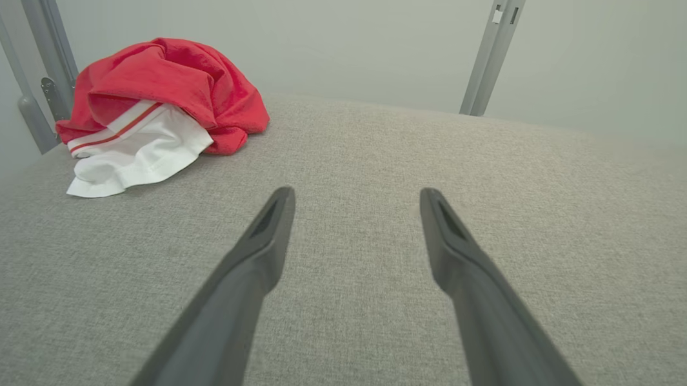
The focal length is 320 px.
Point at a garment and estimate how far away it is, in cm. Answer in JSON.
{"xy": [159, 87], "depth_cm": 23.2}
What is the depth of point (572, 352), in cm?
17.9
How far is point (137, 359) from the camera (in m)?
0.154
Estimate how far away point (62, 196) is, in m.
0.235
